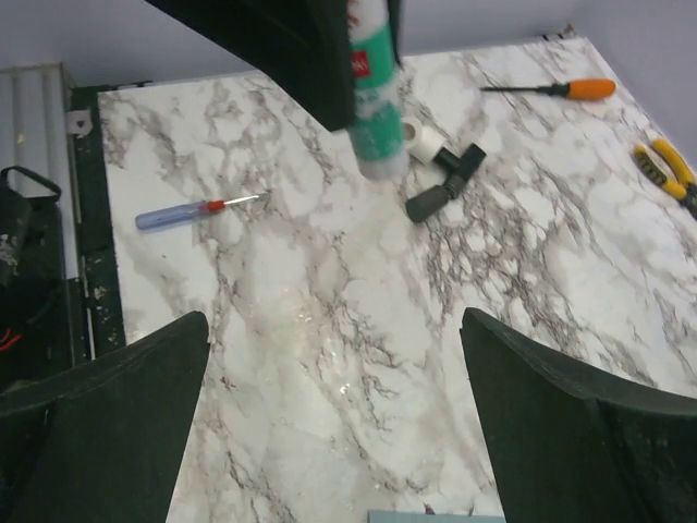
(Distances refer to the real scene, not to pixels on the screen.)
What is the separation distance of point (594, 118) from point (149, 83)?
1.924 feet

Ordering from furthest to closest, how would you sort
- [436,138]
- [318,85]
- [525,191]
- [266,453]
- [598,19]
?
1. [598,19]
2. [525,191]
3. [436,138]
4. [266,453]
5. [318,85]

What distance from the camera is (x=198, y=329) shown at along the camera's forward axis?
0.136 metres

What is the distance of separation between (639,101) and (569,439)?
712 mm

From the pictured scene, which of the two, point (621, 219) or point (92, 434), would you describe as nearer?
point (92, 434)

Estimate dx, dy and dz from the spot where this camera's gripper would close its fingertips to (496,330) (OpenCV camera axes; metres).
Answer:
(0.046, -0.001, -0.031)

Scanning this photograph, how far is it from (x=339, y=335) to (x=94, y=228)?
0.267 meters

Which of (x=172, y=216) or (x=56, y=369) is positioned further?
(x=172, y=216)

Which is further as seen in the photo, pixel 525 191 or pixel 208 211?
pixel 525 191

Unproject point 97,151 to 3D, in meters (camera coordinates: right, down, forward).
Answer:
(-0.275, -0.122, 0.456)

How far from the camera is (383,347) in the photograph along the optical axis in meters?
0.400

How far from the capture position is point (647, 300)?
1.515 feet

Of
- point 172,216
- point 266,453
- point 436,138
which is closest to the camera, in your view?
point 266,453

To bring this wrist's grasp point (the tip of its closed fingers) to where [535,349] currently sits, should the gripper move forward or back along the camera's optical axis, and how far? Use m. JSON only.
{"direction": "back", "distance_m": 0.047}

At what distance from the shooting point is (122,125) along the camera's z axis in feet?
1.547

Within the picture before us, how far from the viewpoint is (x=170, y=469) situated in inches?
4.51

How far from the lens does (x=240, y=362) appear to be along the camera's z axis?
1.236 feet

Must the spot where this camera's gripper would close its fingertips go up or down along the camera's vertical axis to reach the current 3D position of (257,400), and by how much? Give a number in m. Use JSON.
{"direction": "down", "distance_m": 0.097}

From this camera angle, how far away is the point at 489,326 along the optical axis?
123 mm

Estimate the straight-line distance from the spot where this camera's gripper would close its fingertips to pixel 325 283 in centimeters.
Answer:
27.1

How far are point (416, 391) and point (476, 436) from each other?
6.4 cm

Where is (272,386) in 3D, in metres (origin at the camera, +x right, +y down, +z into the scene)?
(-0.069, 0.106, 0.371)

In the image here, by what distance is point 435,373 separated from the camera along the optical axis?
15.56 inches

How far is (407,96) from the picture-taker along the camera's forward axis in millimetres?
549

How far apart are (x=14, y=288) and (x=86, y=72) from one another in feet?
1.032

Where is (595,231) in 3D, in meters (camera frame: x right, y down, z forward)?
(0.284, -0.039, 0.494)

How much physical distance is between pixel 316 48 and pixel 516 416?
10.6cm
